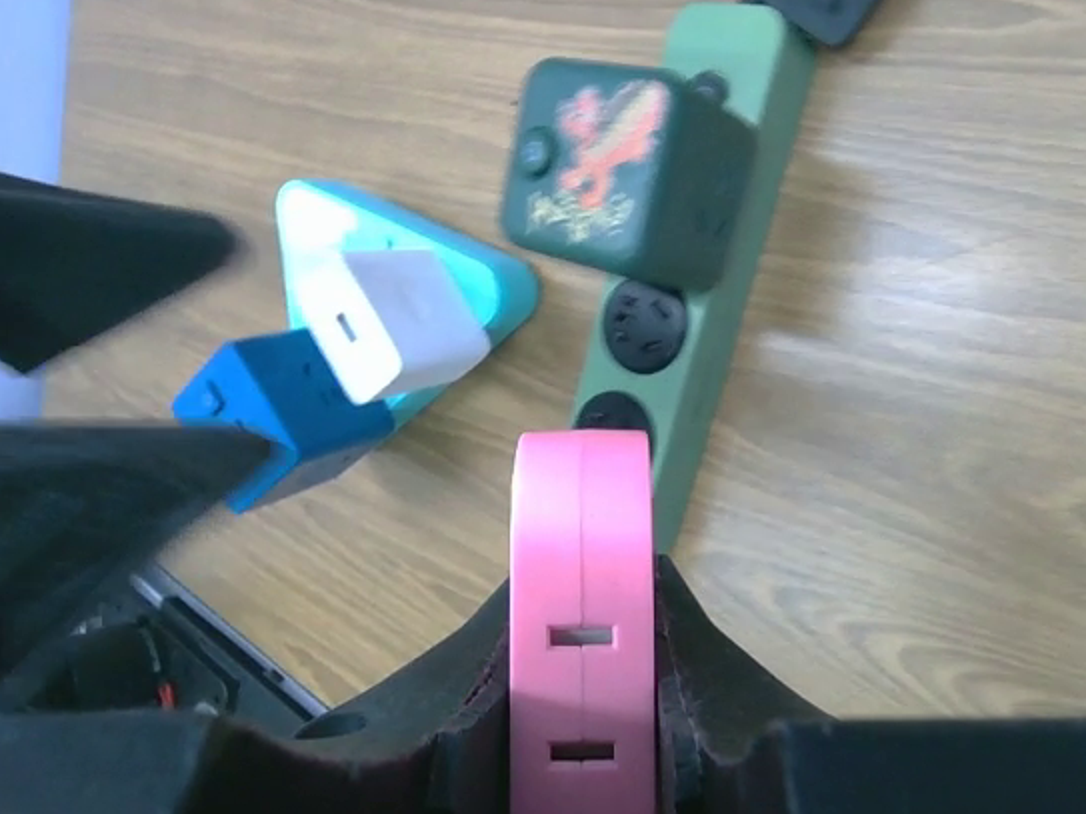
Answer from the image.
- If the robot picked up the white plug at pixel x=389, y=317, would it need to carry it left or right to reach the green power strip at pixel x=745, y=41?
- right
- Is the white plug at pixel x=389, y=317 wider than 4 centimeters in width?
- yep
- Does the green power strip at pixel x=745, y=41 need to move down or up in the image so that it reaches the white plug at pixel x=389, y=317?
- down
